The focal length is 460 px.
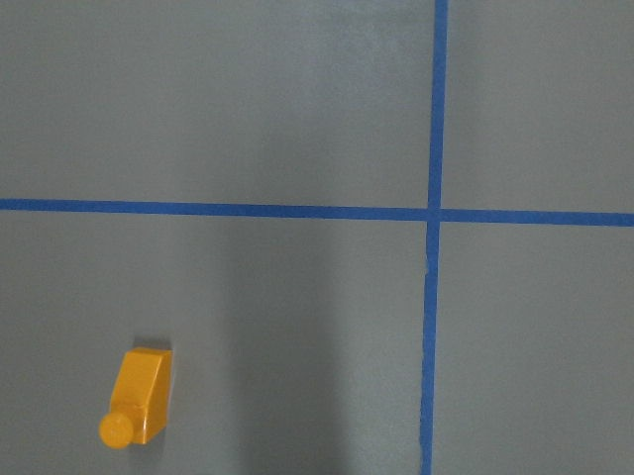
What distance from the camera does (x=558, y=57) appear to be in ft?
1.148

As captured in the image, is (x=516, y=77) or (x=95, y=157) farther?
(x=95, y=157)

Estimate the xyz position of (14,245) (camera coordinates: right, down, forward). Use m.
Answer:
(-0.261, 0.009, 0.393)

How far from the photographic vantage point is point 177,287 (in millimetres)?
379

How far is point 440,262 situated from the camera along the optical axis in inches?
14.10

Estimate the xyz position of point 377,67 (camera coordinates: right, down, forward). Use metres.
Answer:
(0.047, -0.134, 0.363)

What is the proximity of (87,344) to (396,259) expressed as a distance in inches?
10.54

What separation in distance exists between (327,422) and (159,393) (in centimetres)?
13.4

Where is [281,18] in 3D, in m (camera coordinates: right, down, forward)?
(-0.030, -0.177, 0.371)

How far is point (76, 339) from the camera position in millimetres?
387

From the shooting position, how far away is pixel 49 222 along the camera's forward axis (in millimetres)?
390

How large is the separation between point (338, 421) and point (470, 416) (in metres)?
0.103

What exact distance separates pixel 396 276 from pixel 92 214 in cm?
25.8

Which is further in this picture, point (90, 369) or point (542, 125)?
point (90, 369)

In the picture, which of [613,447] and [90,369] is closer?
[613,447]

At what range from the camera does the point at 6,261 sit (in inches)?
15.49

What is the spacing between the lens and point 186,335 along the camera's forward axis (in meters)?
0.378

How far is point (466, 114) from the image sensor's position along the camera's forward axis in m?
0.356

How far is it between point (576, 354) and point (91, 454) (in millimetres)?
400

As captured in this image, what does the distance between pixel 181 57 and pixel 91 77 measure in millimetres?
80

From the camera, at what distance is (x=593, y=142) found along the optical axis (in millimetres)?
347
